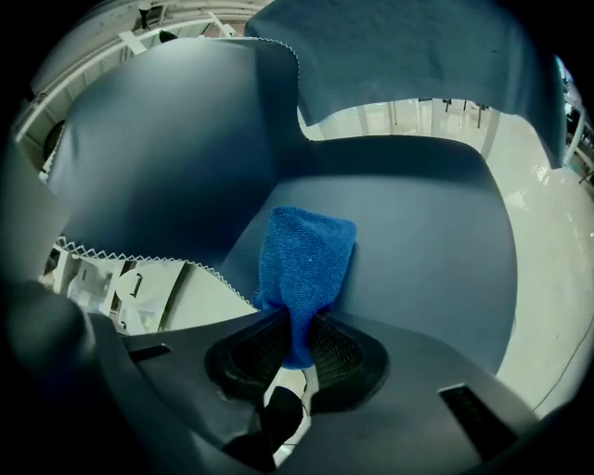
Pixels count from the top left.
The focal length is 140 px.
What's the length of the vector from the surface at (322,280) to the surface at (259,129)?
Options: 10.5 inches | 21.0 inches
10.5 inches
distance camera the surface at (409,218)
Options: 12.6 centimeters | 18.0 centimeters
12.6 centimeters
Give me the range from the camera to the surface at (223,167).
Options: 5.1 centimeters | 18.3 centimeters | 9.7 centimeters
18.3 centimeters
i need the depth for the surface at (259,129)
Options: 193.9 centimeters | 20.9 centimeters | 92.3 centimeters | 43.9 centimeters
20.9 centimeters
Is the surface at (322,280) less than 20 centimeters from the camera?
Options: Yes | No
Yes
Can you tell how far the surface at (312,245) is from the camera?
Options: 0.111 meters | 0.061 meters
0.111 meters
